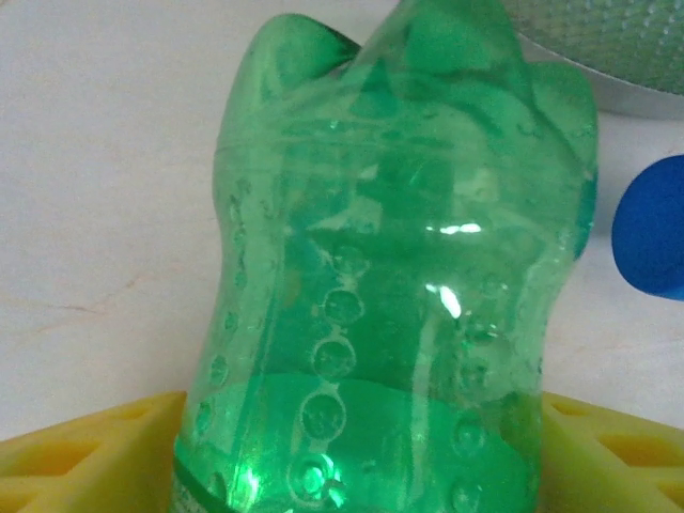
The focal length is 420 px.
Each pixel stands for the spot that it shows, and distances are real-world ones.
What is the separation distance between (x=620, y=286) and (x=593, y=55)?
60 mm

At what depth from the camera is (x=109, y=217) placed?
101 mm

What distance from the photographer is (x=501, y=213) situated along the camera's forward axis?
6.8cm

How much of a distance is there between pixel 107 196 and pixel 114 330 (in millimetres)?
33

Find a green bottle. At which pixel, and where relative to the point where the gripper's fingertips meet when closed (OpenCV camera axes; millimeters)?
[374,267], offset (3, -33, -28)

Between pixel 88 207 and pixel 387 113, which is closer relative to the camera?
pixel 387 113

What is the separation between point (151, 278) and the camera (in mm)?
102

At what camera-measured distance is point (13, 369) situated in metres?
0.101

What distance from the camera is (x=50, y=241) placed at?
3.95 inches

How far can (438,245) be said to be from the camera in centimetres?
6.6

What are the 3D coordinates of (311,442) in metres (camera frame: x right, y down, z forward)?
(-0.005, 0.027, 0.061)

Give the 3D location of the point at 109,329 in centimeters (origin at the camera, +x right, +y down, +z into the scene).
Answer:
(-5.7, 1.8, 10.2)

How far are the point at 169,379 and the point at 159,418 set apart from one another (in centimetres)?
2.7

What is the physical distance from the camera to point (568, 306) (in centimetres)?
11.1

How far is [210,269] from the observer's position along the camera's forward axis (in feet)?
0.340

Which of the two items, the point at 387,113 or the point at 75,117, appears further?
the point at 75,117

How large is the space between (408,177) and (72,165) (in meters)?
0.083
